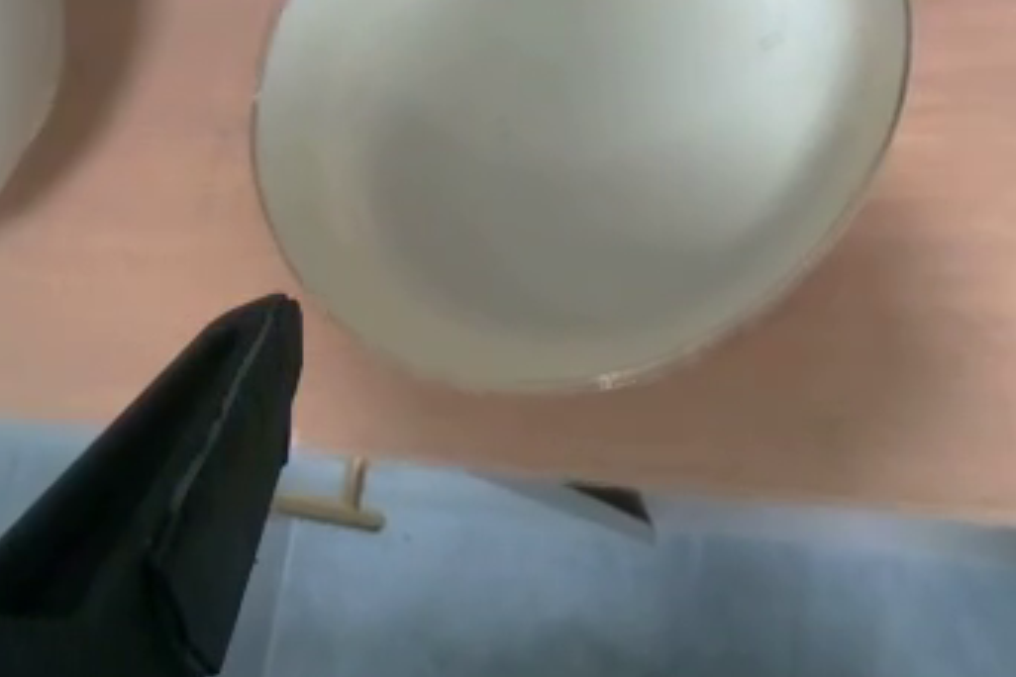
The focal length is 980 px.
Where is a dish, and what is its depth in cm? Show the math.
Pixel: (586, 102)
Edges: (254, 105), (901, 105)
Apparent span = 901 - 254 = 647 px
Physical span: about 15.7 cm
Depth = focal length * physical span / apparent span = 980 * 15.7 / 647 = 23.8 cm
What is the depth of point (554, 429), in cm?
21.1
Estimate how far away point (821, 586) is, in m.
0.874
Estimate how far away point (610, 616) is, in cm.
93.5
